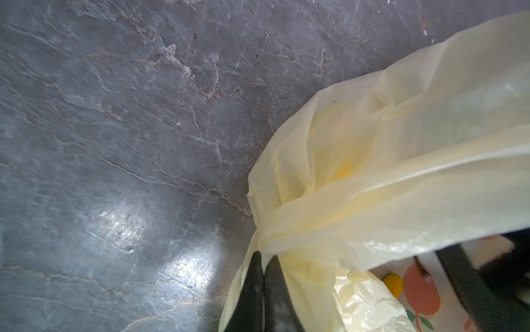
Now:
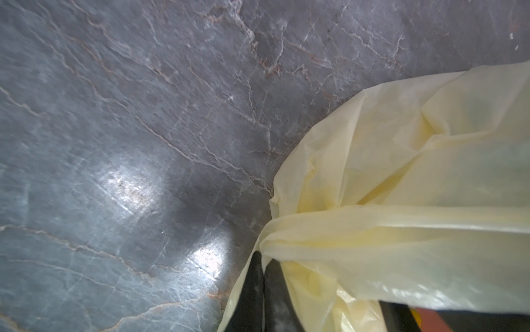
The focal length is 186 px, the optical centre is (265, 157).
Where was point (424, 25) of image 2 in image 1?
[342, 37]
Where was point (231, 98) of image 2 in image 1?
[178, 124]
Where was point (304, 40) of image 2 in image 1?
[236, 66]
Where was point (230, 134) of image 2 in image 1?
[182, 154]
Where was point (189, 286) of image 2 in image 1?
[163, 298]
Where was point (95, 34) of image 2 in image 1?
[51, 92]
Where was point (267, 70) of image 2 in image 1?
[207, 96]
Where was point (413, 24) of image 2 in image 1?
[332, 38]
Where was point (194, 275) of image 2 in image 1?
[167, 286]
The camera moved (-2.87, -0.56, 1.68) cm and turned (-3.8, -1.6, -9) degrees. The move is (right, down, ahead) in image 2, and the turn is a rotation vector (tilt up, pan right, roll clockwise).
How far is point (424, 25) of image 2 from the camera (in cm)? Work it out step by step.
Same point in image 1: (342, 37)
Lens distortion: small, but non-square pixels can throw off triangulation
Estimated depth: about 13.2 cm
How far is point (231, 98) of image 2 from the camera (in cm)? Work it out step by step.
Same point in image 1: (178, 124)
Lens distortion: small
Corrected for the turn = (178, 124) rotated by (3.8, 1.6, 9) degrees = (190, 99)
Disparity in x = 190 - 231 = -41 px
Pixels from centre = 190 - 265 = -75 px
Depth = (focal length * move right - pixels from centre * move ahead) / disparity = (186 * (-2.87) - (-75) * 1.68) / (-41) = (-533.82 - (-126)) / (-41) = -407.82 / (-41) = 9.9 cm
